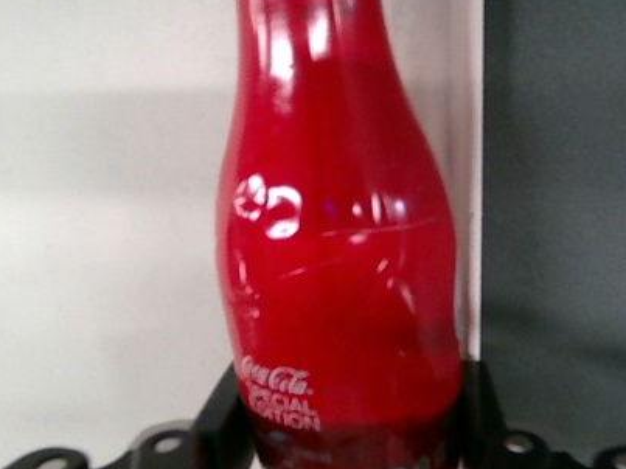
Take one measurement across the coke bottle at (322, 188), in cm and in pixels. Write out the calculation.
Real size: about 4.5 cm
Endpoints: (220, 194), (442, 182)
Size in pixels = sqrt((442 - 220)^2 + (194 - 182)^2) = 222 px
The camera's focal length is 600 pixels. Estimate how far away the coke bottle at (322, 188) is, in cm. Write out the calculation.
Distance = focal length * real size / size in pixels = 600 * 4.5 / 222 = 12.2 cm
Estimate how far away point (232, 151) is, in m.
0.119
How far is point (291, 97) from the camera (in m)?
0.112
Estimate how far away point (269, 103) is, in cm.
11.3
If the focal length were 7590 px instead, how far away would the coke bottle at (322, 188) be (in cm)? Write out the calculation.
Distance = focal length * real size / size in pixels = 7590 * 4.5 / 222 = 153.9 cm
